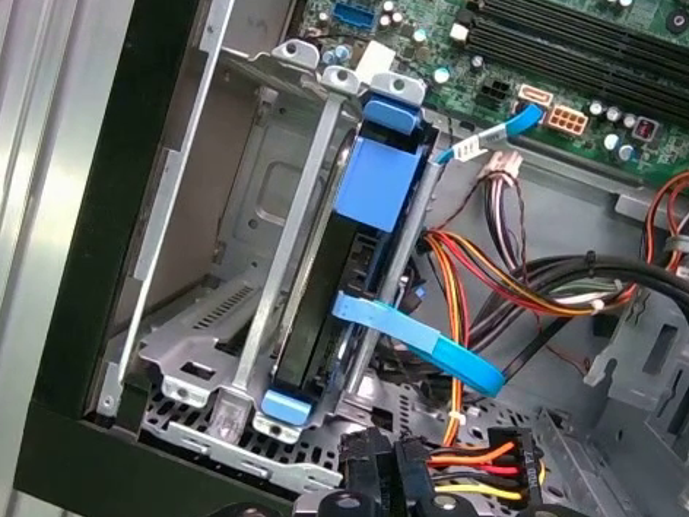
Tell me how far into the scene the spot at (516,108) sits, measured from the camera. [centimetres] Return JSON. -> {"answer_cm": 30.7}
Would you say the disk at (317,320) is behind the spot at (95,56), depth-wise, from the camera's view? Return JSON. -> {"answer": false}
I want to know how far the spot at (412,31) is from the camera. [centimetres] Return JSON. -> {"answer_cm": 31.1}
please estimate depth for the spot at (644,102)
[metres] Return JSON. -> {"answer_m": 0.303}
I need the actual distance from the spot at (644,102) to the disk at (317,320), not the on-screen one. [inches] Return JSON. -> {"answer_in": 8.7}
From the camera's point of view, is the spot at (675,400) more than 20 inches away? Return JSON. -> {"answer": false}
